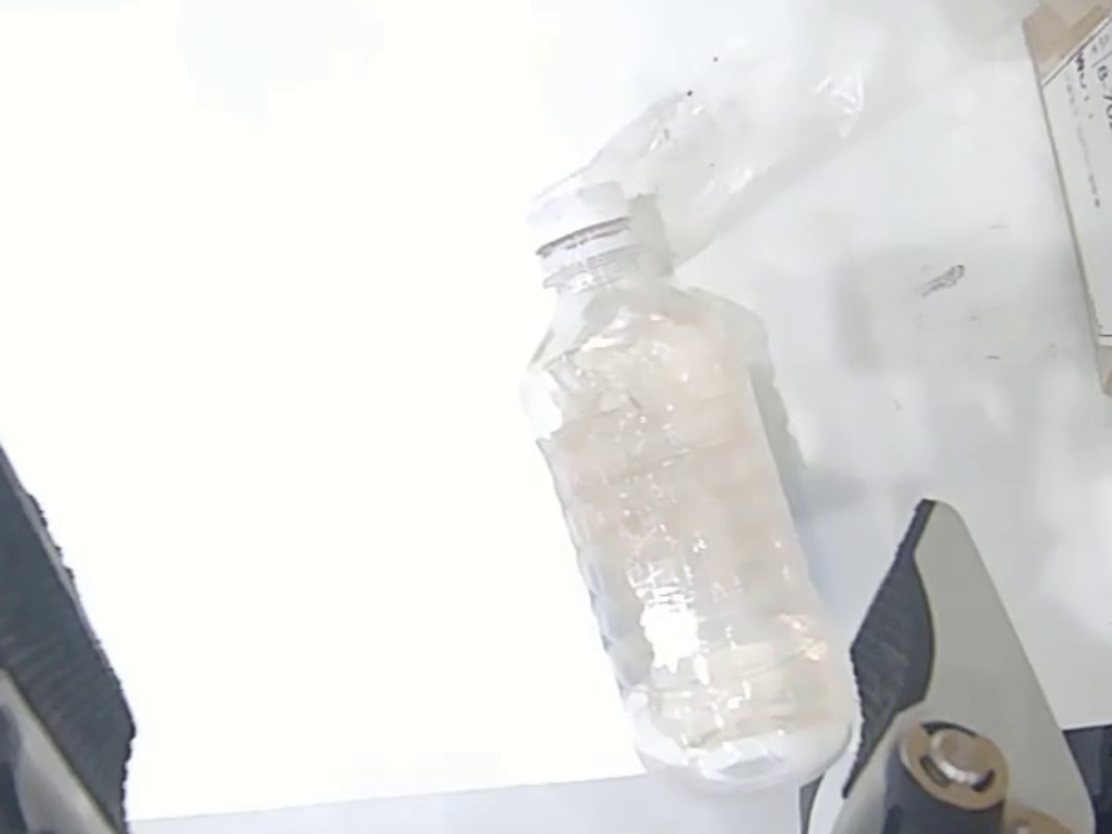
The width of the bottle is 6.4 cm.
